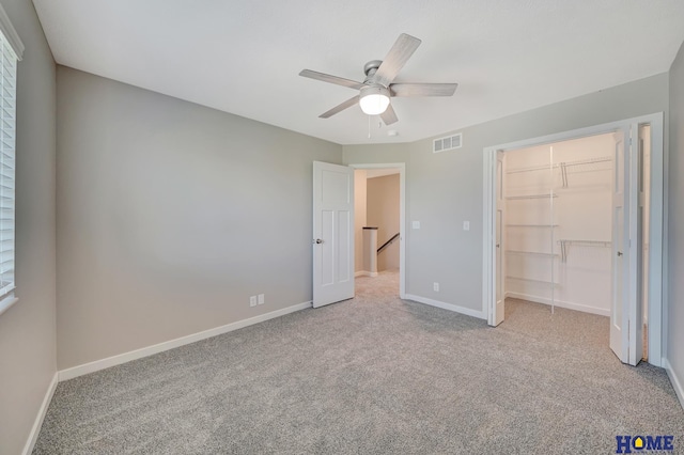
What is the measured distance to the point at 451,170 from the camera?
373cm

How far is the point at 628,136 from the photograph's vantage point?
235 cm

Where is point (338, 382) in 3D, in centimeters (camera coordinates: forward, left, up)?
(212, 3, -118)

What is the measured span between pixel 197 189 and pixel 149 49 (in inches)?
48.7

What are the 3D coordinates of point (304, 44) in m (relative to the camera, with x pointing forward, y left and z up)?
(1.88, 0.26, 1.23)

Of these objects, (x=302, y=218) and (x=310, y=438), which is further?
(x=302, y=218)

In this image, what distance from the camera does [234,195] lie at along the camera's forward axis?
10.3 feet

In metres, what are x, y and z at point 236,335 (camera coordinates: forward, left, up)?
(2.97, 1.12, -1.15)

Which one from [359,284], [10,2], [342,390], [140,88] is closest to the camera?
[10,2]

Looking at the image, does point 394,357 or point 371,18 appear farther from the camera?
point 394,357

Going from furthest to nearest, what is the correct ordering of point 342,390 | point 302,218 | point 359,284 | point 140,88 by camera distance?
point 359,284 → point 302,218 → point 140,88 → point 342,390

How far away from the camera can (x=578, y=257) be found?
3.80 meters

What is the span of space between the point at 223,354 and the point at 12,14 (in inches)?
101

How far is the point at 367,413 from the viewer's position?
5.84ft

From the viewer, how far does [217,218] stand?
300 centimetres

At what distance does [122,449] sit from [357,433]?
1.29m

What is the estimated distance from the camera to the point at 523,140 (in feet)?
9.91

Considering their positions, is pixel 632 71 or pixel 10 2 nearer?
pixel 10 2

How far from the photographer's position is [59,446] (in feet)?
5.02

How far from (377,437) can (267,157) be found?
2.98 meters

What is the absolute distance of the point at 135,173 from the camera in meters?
2.46

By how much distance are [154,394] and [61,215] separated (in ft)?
4.99

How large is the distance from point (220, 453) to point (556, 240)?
454 cm
